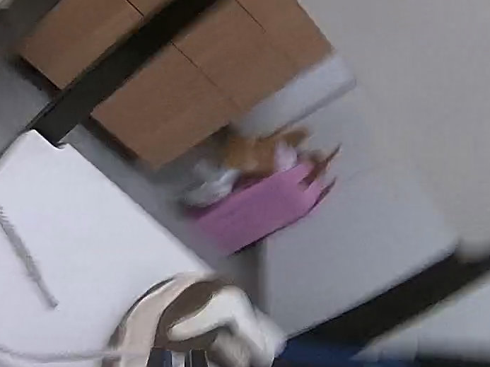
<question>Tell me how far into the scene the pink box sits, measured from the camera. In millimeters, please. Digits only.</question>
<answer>1179</answer>
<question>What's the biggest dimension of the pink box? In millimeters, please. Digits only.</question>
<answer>302</answer>
